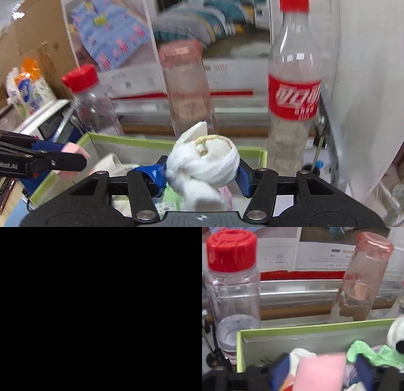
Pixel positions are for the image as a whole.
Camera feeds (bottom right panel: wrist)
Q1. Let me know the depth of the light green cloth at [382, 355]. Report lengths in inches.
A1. 9 inches

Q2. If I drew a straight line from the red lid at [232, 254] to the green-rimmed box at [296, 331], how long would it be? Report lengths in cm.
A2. 12 centimeters

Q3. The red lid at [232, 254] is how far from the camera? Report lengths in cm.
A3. 16 centimeters

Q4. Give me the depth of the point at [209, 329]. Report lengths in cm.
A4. 31 centimeters

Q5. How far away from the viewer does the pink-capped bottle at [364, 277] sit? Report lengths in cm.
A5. 25 centimeters

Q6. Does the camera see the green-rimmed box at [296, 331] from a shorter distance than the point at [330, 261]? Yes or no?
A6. yes

